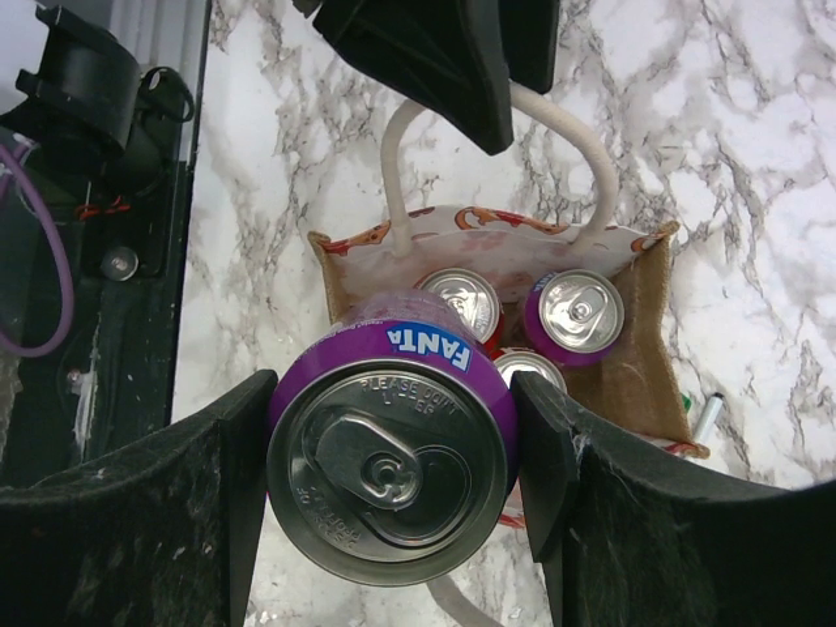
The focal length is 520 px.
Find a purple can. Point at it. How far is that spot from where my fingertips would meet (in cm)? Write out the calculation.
Where the fingertips would meet: at (396, 379), depth ≈ 14.9 cm
Purple can: at (393, 451), depth ≈ 11.3 cm
Ahead = object depth - fingertip depth = 11.3 - 14.9 = -3.6 cm
Right of the fingertips ≈ 0.1 cm
Down from the fingertips ≈ 1.1 cm
Distance = √(ahead² + right² + down²) = √((-3.6)² + 0.1² + 1.1²) = 3.8 cm
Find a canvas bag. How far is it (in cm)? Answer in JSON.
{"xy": [512, 248], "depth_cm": 32.9}
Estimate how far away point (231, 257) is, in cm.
44.5
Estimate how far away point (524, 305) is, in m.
0.338
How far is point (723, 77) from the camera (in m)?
0.494
